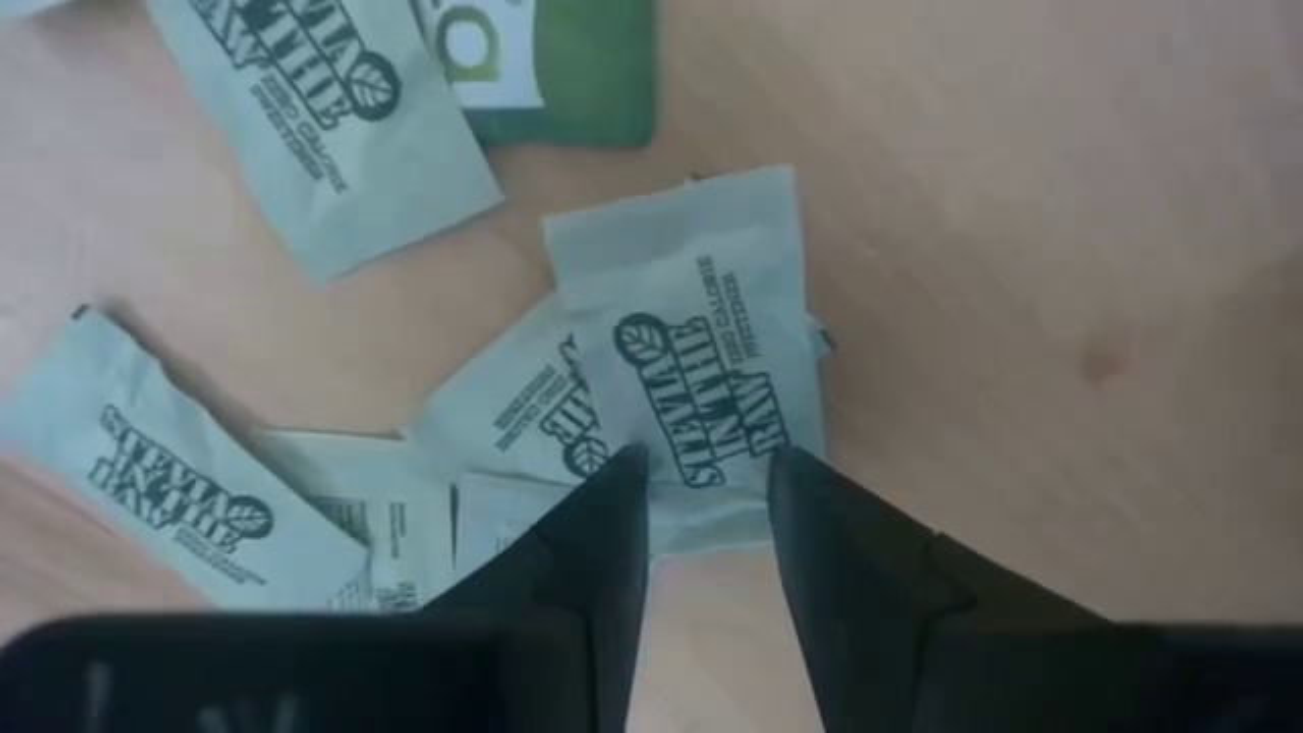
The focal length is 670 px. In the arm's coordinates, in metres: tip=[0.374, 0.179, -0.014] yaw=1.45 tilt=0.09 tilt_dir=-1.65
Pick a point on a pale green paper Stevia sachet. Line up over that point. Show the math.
Pale green paper Stevia sachet: at (693, 347)
Going straight down, the gripper lands at: (713, 479)
Gap right in the picture ≈ -0.004 m
Gap up in the picture ≈ 0.023 m
Picture right, in the arm's axes = (cos(yaw), sin(yaw)) = (cos(1.45), sin(1.45)) = (0.121, 0.993)
Picture up, in the arm's axes = (-sin(yaw), cos(yaw)) = (-0.993, 0.121)
Move = gap right · picture right + gap up · picture up = -0.004 · (0.121, 0.993) + 0.023 · (-0.993, 0.121) = (-0.023, -0.001) m
Target = tip + move = (0.374, 0.179) + (-0.023, -0.001) = (0.351, 0.178) m
Distance to move = √((-0.023)² + (-0.001)²) = 0.023 m
Lined up already (within 0.02 m)? 0.023 ≥ 0.02, so no
